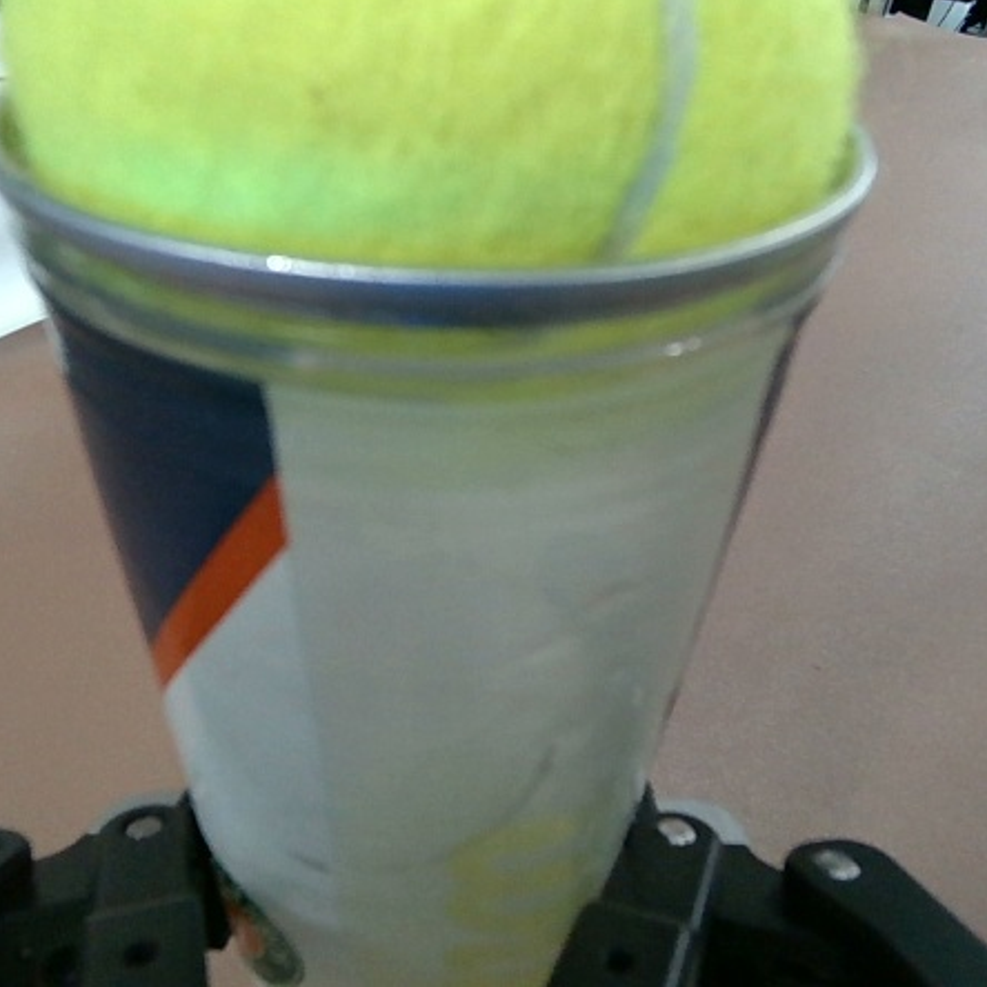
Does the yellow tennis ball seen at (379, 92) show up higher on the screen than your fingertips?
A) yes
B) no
A
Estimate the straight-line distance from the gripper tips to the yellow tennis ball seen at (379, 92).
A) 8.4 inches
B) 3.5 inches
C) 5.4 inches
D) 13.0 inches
C
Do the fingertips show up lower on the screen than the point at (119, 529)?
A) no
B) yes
B
